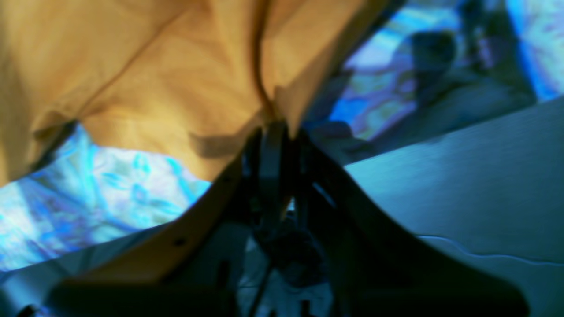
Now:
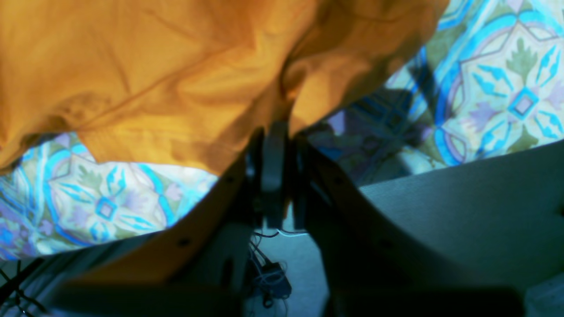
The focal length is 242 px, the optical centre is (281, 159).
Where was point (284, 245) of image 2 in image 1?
hidden
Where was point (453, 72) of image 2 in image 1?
out of view
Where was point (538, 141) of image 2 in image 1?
out of view
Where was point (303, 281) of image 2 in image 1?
hidden
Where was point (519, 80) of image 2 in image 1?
out of view
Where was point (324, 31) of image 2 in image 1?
out of view
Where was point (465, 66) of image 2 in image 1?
out of view
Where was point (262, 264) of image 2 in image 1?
hidden
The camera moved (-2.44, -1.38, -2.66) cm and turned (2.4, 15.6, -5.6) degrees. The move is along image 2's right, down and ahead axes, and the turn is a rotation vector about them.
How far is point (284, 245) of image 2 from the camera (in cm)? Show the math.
Same point in image 1: hidden, so can't triangulate
Estimated depth ≈ 100.4 cm
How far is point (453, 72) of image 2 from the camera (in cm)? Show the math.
Same point in image 1: out of view, so can't triangulate
Estimated depth ≈ 11.8 cm
